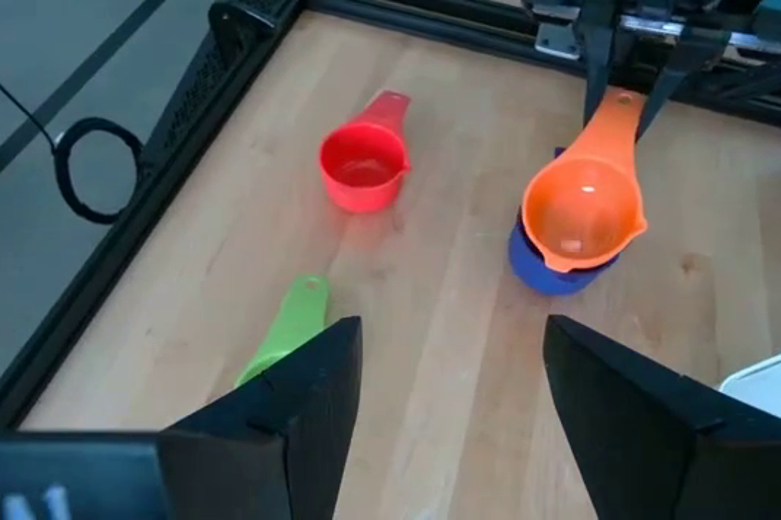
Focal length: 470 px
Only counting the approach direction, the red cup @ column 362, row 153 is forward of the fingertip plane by 0.350 m.
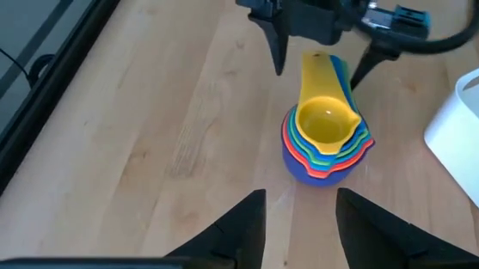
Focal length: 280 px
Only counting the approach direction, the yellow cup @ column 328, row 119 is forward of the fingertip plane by 0.159 m.
